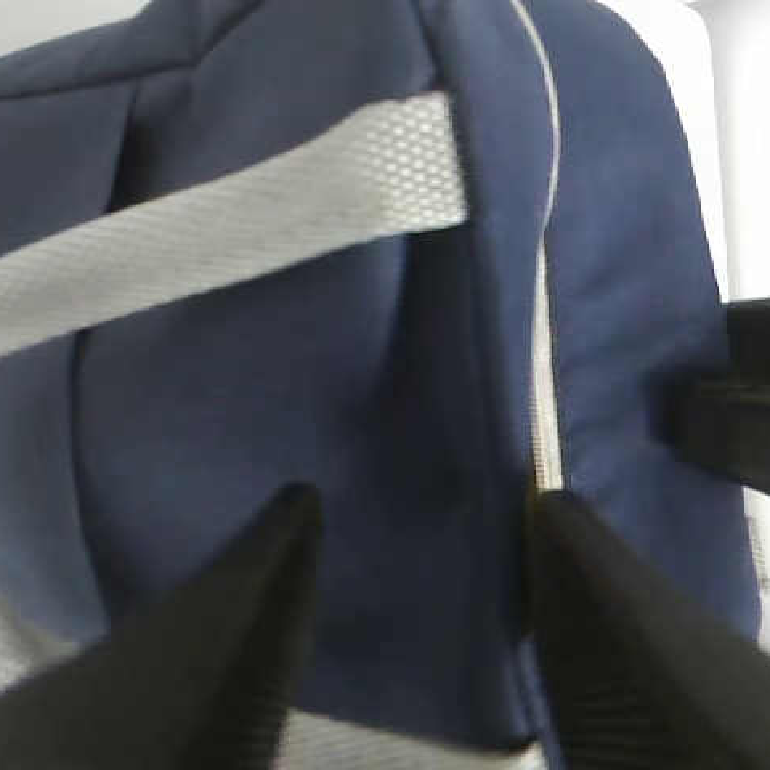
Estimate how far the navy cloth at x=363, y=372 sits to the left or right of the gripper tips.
Just about 1.1 cm to the left.
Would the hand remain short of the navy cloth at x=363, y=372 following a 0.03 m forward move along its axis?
no
